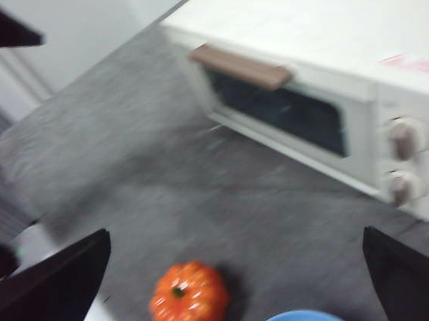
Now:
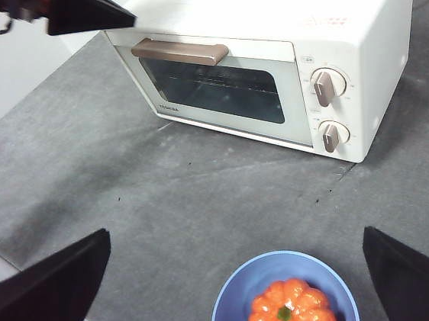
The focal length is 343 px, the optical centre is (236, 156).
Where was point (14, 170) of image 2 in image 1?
[69, 145]
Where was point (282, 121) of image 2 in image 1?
[345, 156]
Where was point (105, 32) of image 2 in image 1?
[168, 28]
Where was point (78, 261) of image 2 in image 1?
on the gripper
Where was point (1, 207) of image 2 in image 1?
[52, 181]
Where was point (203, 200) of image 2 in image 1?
[243, 220]
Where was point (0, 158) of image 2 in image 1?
[58, 129]
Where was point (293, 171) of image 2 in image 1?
[347, 209]
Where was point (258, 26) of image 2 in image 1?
[336, 53]
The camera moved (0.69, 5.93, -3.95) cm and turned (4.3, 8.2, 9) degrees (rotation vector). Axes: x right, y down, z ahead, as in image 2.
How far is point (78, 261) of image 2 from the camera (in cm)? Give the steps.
In image 1: it moves with the camera, so can't triangulate
Estimated depth ≈ 10.1 cm
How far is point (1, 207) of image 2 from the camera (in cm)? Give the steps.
In image 1: (52, 181)
Lens distortion: small
Without the rotation = (52, 181) rotated by (-4.3, -8.2, -9) degrees = (-10, 246)
Shift in y = 246 - 207 = 39 px
Pixels from centre = 246 - 156 = 90 px
Depth = (focal length · move down - pixels from centre · move ahead) / shift = (343 · 5.93 - 90 · (-3.95)) / 39 = (2033.99 - (-355.5)) / 39 = 2389.49 / 39 = 61.3 cm
